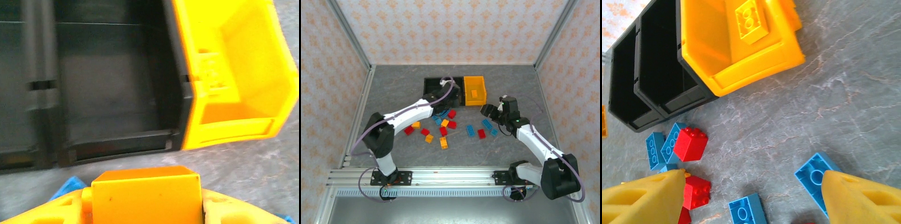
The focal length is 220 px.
Distance of the spot at pixel (120, 47) from the lens, in centimetres? Answer in JSON.
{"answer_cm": 27.3}
Distance of the spot at pixel (38, 38) from the lens, in centimetres? Answer in JSON.
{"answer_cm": 16.8}
Distance of the orange brick at (146, 210) from the lens, in centimetres? Answer in JSON.
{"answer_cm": 7.8}
Distance of the spot at pixel (292, 192) from the lens, in centimetres? Answer in JSON.
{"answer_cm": 28.1}
Distance of the spot at pixel (261, 147) from the lens, in centimetres? Answer in JSON.
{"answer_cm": 28.9}
Distance of the spot at pixel (18, 196) from the lens, in centimetres? Answer in JSON.
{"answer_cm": 20.0}
